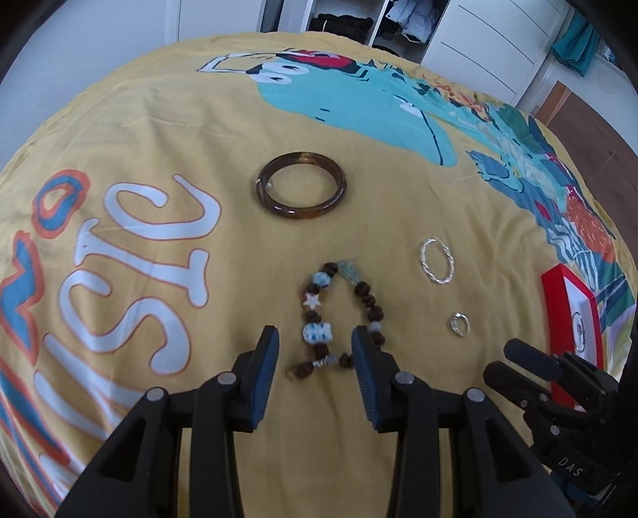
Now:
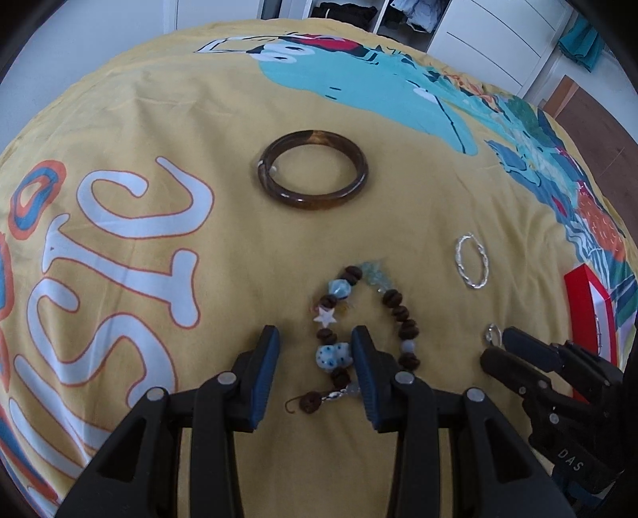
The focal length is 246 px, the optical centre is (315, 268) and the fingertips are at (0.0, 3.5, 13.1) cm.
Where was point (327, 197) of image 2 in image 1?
[311, 209]
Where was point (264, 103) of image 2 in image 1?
[262, 126]
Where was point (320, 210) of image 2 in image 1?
[306, 219]
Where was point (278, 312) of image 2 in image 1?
[273, 297]
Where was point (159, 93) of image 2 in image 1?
[169, 114]
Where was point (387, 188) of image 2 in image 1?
[362, 200]
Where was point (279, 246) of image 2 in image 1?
[273, 247]
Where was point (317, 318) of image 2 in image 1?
[305, 302]
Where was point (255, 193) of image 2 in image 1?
[254, 205]
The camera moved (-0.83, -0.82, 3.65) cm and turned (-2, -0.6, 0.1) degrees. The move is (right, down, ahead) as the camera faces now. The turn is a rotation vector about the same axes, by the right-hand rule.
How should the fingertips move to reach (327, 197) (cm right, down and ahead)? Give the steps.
In image 1: (311, 209)
Lens distortion: small
Without the rotation = (311, 209) rotated by (2, 0.6, -0.1) degrees = (313, 200)
Shift in x = 313 - 327 = -14 px
Pixels from centre = 313 - 315 = -2 px
Depth = (focal length · move right - pixels from centre · move ahead) / shift = (246 · (-0.83) - (-2) · 3.65) / (-14) = (-204.18 - (-7.3)) / (-14) = -196.88 / (-14) = 14.1 cm
Right of the camera = (x - centre x) · depth / focal length = (327 - 315) · 14.1 / 246 = 0.7 cm
Down from the camera = (y - centre y) · depth / focal length = (197 - 268) · 14.1 / 246 = -4.1 cm
From the fingertips = (right, down, depth) - fingertips = (0.7, -4.1, 14.1) - (0.0, 3.5, 13.1) = (0.7, -7.6, 1.0) cm
If I closed now, would that point be between the fingertips? no
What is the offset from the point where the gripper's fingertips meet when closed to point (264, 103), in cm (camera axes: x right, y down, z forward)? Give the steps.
In image 1: (262, 126)
Lens distortion: too large to triangulate
Depth ≈ 18.3 cm
Right of the camera ≈ -4.6 cm
Down from the camera ≈ -15.0 cm
From the fingertips = (right, down, depth) - fingertips = (-4.6, -15.0, 18.3) - (0.0, 3.5, 13.1) = (-4.6, -18.5, 5.2) cm
If I closed now, would that point be between the fingertips? no
